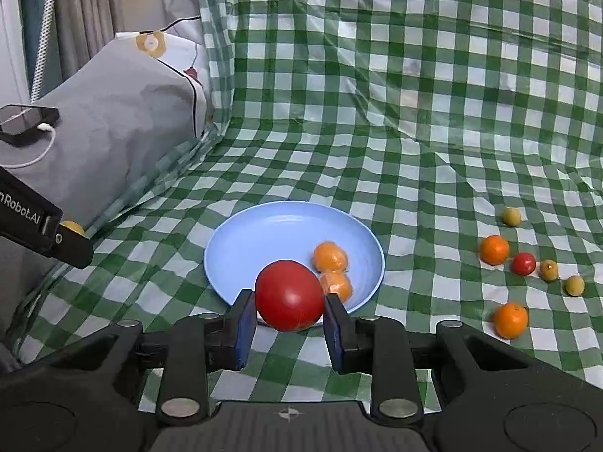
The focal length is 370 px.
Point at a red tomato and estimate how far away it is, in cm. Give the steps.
Position in the image: (289, 295)
Edges: (289, 259), (289, 332)
Span in the image = 332 - 259 = 73 px
Real span ≈ 2.8 cm
Depth = focal length · real span / span in the image = 370 · 2.8 / 73 = 14.2 cm
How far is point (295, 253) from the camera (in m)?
0.430
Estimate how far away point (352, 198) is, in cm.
52.4
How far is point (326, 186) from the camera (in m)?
0.546
